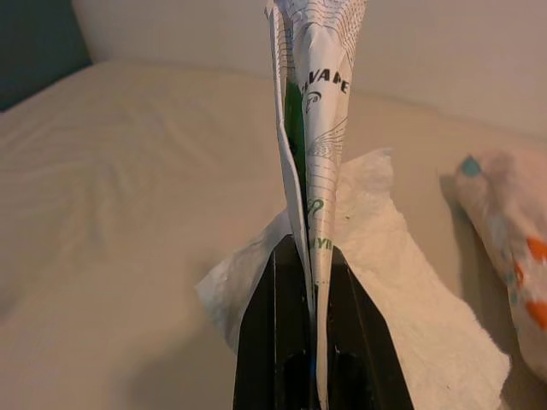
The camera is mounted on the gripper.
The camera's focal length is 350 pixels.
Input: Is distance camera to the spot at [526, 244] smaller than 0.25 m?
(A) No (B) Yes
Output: (A) No
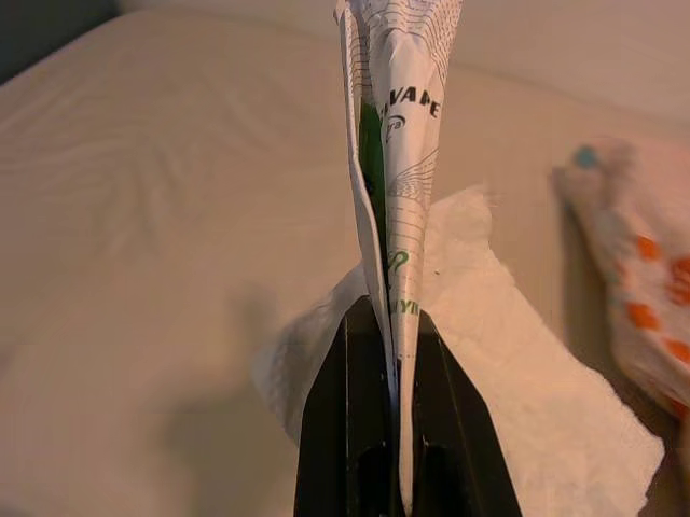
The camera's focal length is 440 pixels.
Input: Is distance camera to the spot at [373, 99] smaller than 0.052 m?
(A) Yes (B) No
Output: (B) No
